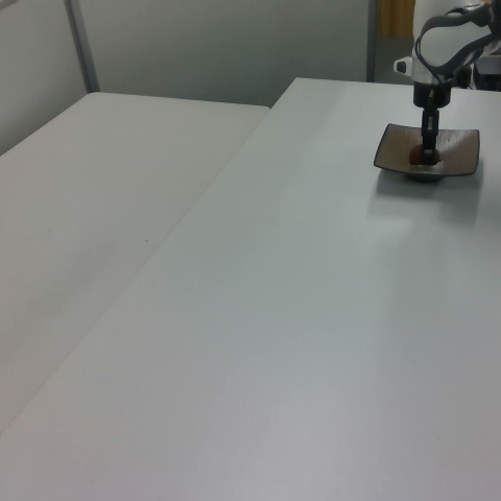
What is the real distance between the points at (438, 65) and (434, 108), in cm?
17.8
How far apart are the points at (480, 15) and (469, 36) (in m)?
0.04
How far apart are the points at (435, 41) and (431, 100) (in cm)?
19.5
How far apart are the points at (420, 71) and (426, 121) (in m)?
0.10
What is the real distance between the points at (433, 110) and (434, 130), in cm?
4.4
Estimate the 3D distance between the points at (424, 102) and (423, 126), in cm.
5.9
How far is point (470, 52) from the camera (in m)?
1.09
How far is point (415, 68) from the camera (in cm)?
127.4
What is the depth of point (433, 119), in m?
1.31
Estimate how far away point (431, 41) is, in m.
1.12
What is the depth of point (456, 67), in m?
1.13
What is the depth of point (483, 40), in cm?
106.4
